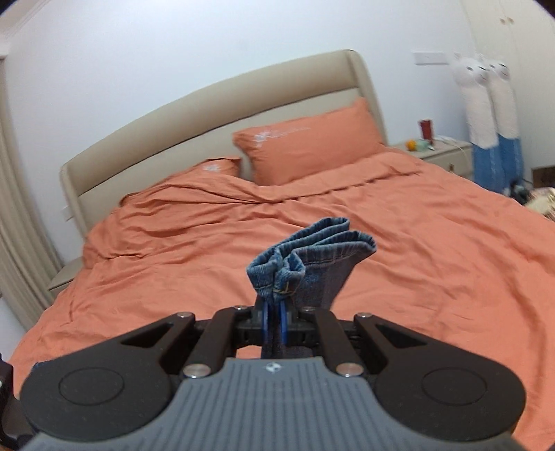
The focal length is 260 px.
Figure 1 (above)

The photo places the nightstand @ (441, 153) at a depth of 116.9 cm.
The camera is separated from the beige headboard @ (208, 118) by 124.9 cm.
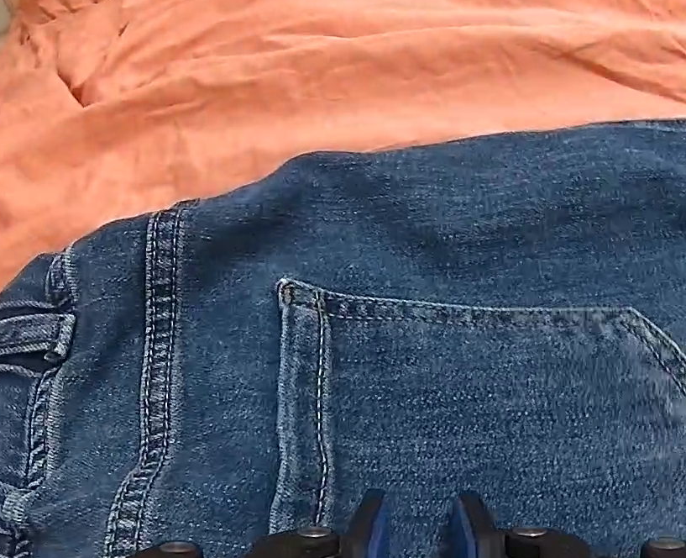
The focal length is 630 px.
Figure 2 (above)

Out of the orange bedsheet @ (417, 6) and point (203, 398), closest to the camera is point (203, 398).
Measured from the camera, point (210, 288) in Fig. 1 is 61.8 cm away.
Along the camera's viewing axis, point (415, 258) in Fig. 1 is 45.7 cm out.
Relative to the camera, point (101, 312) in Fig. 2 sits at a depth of 19.8 cm.
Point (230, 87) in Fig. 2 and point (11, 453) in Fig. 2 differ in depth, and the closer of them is point (11, 453) in Fig. 2.
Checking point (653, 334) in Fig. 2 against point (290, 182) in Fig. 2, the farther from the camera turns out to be point (290, 182) in Fig. 2.
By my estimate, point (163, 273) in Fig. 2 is 20.5 cm from the camera.
